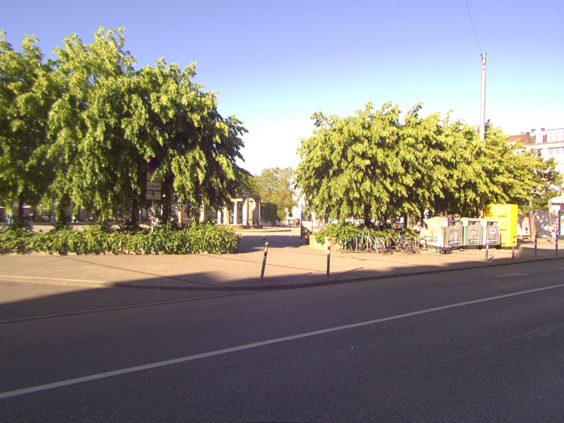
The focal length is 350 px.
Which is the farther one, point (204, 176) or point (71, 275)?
point (204, 176)

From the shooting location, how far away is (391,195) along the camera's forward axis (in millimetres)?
17283

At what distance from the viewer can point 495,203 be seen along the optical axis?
20.0 meters

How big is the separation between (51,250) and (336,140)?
12.0 meters

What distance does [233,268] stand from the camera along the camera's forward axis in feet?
33.6

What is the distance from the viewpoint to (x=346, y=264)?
11489 millimetres

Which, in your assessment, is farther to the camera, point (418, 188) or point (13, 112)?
point (418, 188)

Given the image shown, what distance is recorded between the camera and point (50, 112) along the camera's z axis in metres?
11.3

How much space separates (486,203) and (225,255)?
16.1 metres

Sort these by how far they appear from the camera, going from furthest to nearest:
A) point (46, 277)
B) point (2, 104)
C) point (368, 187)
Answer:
point (368, 187)
point (2, 104)
point (46, 277)

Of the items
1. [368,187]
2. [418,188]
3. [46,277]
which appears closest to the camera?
[46,277]

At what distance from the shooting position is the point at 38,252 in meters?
12.4

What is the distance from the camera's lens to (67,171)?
38.1 ft

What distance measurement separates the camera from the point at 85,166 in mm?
11648

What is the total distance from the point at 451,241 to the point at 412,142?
5118mm

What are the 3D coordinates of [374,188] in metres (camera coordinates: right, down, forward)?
(4.27, -1.03, 16.00)

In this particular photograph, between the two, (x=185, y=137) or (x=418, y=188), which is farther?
(x=418, y=188)

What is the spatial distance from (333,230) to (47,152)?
11378 mm

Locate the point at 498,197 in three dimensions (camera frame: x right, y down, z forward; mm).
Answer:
(12753, -810, 20498)

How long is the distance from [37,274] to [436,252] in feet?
48.3

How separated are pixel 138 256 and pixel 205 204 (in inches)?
137

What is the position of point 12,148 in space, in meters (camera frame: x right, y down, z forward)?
(-8.91, -1.99, 11.47)

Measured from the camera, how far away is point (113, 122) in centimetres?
1274
